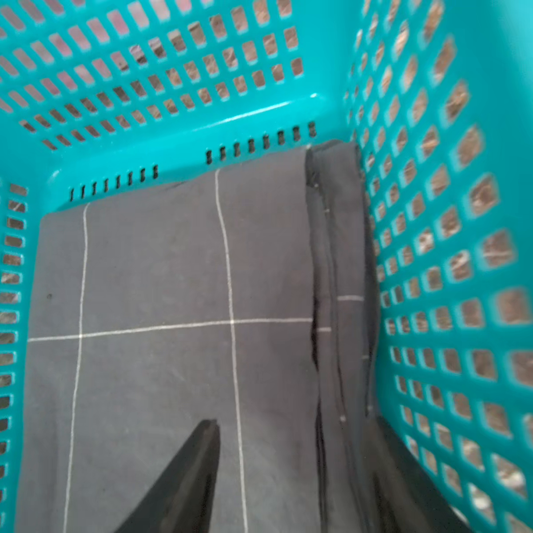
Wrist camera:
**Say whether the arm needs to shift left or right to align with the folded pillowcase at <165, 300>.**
left

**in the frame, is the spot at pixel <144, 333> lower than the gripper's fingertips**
no

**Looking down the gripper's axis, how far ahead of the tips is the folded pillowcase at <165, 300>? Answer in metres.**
about 0.073 metres

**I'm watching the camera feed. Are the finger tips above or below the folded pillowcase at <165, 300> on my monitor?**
below

